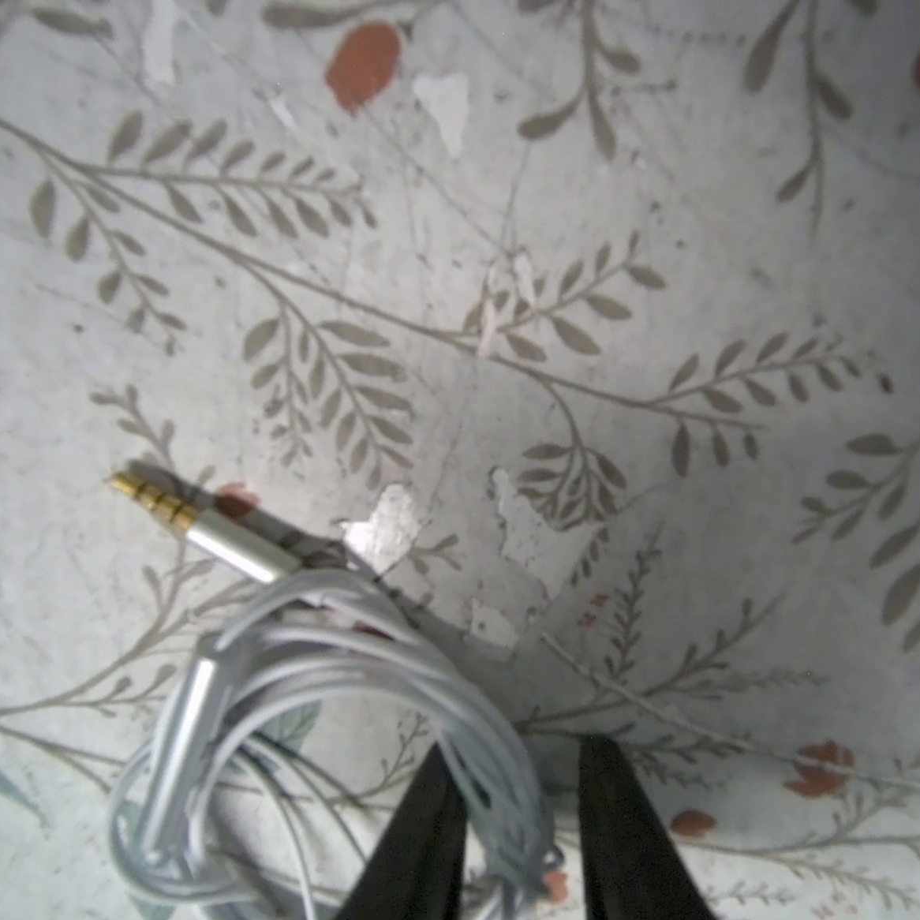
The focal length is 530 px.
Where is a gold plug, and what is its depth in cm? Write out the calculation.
Position in the image: (151, 498)
Edge pixels: (111, 478), (194, 522)
Size in the image = √((194 − 111)² + (522 − 478)²) = 94 px
True size ≈ 1.4 cm
Depth = focal length × true size / size in the image = 530 × 1.4 / 94 = 7.9 cm
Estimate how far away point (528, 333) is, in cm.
7.8
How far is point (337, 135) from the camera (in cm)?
7.2
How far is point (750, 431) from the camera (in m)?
0.082
